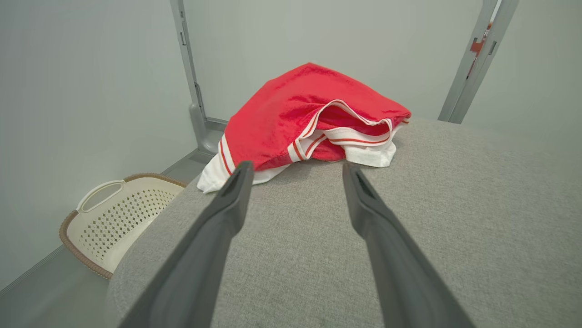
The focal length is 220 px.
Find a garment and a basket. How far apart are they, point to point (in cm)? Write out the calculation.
Garment: at (296, 114), depth ~ 29.6 cm
Basket: at (114, 214), depth ~ 60.4 cm
Offset in the image plane ~ 54.4 cm
Depth offset = 60.4 - 29.6 = 30.8 cm
Distance = sqrt(offset in the image plane**2 + depth offset**2) = sqrt(54.4**2 + 30.8**2) = 62.5 cm
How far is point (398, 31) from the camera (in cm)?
64.0
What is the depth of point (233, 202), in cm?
8.1
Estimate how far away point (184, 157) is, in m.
0.776
